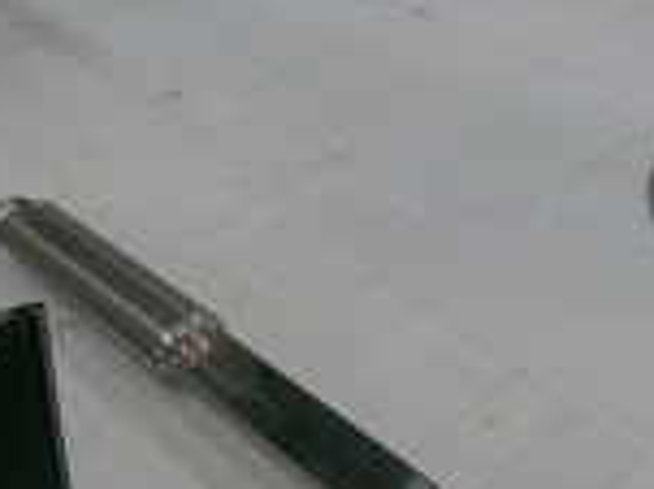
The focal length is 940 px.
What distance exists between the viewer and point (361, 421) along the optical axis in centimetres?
22.8

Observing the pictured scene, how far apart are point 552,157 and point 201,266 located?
0.399 feet

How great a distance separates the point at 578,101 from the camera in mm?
344

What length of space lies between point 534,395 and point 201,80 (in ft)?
0.747

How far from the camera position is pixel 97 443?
23.6 cm

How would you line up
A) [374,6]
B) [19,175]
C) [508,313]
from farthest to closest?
[374,6] → [19,175] → [508,313]

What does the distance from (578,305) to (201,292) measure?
0.109 meters

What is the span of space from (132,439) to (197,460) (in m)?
0.020

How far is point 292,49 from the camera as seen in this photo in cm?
41.6

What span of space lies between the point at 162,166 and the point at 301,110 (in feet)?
0.192

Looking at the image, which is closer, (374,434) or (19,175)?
(374,434)

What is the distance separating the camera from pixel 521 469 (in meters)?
0.208

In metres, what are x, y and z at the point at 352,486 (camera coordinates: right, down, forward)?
(0.006, 0.052, 0.198)

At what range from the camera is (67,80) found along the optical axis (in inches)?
16.56

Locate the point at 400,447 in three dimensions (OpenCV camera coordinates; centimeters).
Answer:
(1.8, 4.8, 21.9)

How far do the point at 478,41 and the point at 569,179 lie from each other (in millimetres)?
116

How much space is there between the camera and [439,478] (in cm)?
21.0

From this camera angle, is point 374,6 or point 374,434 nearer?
point 374,434

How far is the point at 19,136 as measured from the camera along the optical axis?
14.97 inches

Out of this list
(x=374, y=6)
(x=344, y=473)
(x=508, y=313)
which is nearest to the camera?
(x=344, y=473)

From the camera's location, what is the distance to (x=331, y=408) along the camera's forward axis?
234 mm

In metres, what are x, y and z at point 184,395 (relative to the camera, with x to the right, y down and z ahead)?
(-0.036, 0.039, 0.245)

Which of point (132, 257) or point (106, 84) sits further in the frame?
point (106, 84)
